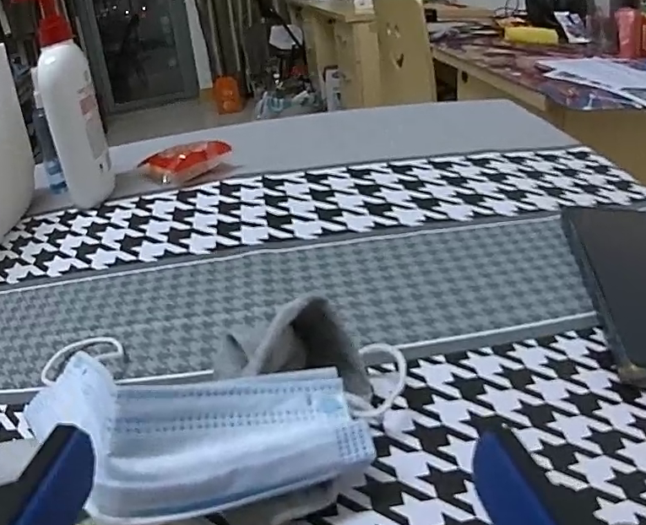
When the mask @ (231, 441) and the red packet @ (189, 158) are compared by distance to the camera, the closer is the mask.
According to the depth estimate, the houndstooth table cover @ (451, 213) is 354 mm from the camera.
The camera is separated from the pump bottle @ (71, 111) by 373 mm.
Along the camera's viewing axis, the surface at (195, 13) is 3450 mm out.
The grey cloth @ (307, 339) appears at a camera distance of 195 mm.
